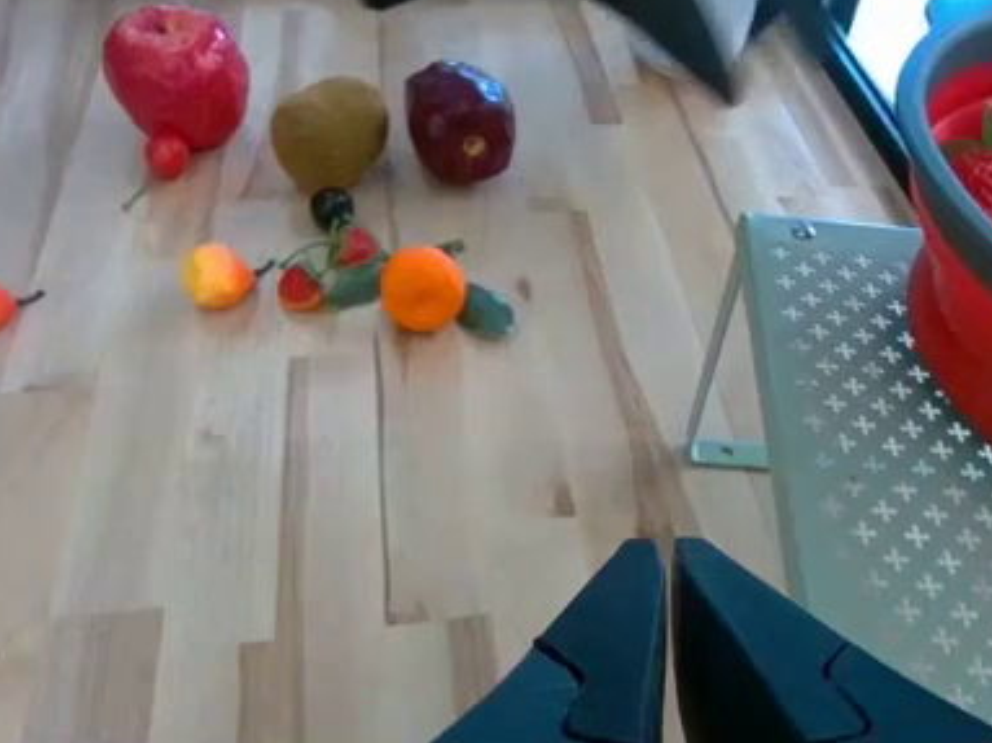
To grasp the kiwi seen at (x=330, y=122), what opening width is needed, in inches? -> I'd say 2.7 inches.
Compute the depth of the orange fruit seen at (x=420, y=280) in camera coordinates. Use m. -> Around 0.425 meters.
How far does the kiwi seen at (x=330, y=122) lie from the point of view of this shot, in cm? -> Approximately 47.7 centimeters.
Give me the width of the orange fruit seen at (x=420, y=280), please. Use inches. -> About 1.6 inches.
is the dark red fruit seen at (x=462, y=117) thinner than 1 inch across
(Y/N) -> N
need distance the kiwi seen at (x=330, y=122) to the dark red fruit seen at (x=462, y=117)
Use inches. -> About 2.9 inches, straight-line.
